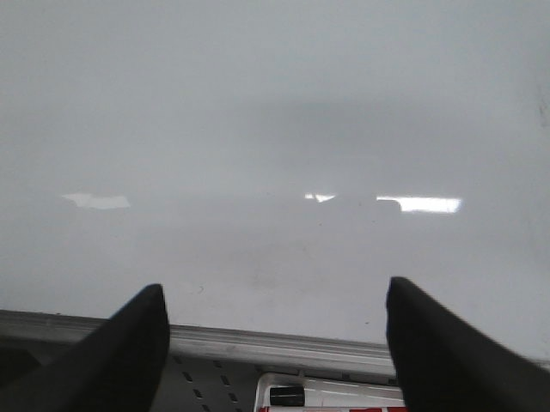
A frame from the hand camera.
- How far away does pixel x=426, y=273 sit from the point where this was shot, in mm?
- Approximately 245 millimeters.
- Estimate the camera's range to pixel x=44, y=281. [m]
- Approximately 0.296 meters.
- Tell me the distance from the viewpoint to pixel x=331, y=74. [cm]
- Approximately 24.5 centimeters.
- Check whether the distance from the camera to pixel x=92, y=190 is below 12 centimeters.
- Nope.
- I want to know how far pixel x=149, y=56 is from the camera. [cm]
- Approximately 26.6 centimeters.
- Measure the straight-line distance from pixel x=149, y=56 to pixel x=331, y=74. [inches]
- Approximately 4.5 inches.
